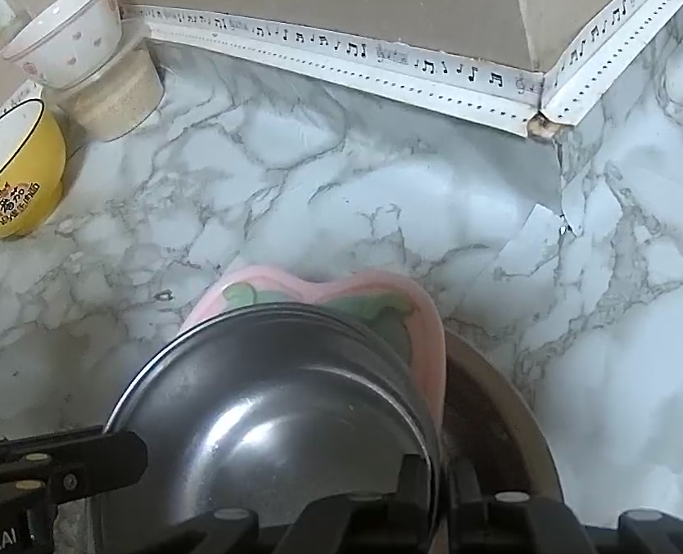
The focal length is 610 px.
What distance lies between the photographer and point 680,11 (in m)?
0.28

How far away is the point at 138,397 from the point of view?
0.19m

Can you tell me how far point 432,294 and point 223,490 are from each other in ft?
0.47

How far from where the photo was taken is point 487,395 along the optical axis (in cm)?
17.6

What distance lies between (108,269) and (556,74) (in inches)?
12.35

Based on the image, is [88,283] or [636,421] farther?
[88,283]

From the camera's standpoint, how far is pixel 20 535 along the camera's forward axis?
12.0cm

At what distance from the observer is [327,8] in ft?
1.05

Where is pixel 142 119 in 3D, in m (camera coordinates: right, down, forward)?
(-0.182, -0.142, 0.520)

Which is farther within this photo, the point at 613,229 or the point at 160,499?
the point at 613,229

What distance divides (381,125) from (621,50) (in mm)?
143

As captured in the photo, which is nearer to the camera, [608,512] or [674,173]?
[608,512]

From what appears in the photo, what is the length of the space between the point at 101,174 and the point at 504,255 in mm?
365

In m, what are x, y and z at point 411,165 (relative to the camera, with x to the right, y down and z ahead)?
(0.039, -0.064, 0.347)

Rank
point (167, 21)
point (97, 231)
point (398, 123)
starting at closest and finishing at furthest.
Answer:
point (398, 123)
point (97, 231)
point (167, 21)

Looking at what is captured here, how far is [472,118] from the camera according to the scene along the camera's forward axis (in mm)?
272

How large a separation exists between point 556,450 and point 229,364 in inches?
5.13

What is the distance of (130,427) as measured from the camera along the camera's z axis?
19.1 cm

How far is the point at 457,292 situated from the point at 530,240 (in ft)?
0.15

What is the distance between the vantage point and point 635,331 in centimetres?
23.9

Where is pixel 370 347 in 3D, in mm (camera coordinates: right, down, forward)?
(8, 19, 166)

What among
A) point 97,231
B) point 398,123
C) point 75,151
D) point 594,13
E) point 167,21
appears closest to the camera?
point 594,13

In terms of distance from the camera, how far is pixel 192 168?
17.30 inches
